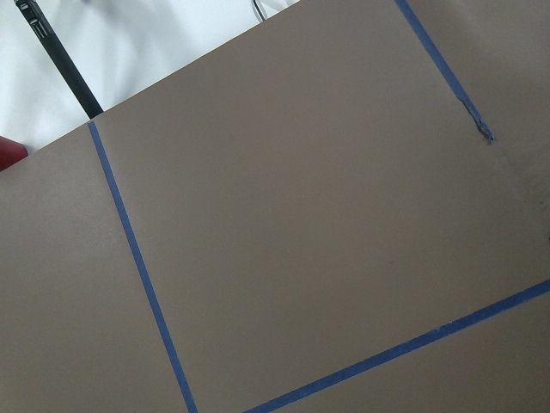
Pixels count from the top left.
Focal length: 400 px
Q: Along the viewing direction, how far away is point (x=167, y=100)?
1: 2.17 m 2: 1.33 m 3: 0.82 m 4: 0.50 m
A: 4: 0.50 m
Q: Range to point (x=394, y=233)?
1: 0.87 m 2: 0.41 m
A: 2: 0.41 m
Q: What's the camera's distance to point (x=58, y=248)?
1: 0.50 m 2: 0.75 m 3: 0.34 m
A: 1: 0.50 m
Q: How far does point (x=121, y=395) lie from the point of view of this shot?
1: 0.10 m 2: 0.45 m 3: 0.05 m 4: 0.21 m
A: 2: 0.45 m
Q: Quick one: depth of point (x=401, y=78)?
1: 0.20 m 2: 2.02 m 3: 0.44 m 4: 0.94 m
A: 3: 0.44 m
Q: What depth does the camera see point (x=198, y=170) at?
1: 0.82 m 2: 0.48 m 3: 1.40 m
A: 2: 0.48 m
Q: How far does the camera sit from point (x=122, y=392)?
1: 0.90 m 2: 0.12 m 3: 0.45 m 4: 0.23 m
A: 3: 0.45 m
